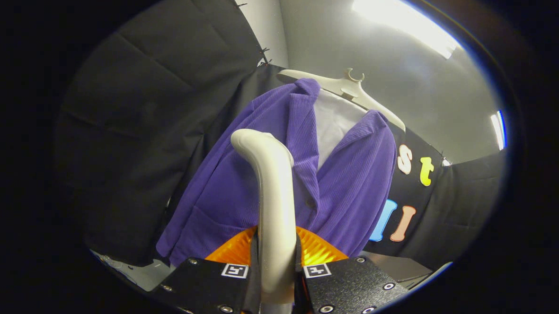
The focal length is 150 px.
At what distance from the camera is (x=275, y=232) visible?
0.321 ft

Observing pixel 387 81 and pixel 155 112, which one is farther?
pixel 387 81

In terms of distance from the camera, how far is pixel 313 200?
0.726ft

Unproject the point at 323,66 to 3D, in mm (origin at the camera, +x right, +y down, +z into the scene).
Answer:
(806, -1874, 2281)

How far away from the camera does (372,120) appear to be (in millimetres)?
263

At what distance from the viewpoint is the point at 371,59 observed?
1.53 m

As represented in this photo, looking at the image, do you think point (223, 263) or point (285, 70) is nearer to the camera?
point (223, 263)

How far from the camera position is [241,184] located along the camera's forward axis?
24.3 cm

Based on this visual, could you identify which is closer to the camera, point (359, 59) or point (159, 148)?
point (159, 148)

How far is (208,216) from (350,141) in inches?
11.22

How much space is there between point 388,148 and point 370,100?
0.16 meters

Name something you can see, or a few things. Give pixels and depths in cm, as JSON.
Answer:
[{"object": "steamer", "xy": [273, 191], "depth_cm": 12.0}, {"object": "purple jacket", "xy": [347, 196], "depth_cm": 22.9}]

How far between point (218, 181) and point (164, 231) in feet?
0.61

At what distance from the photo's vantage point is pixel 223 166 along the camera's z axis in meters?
0.25

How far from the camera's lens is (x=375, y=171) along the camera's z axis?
0.821ft

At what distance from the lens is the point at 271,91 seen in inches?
11.93

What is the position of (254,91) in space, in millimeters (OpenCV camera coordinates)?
(-170, -518, 970)

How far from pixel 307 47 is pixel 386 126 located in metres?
2.67
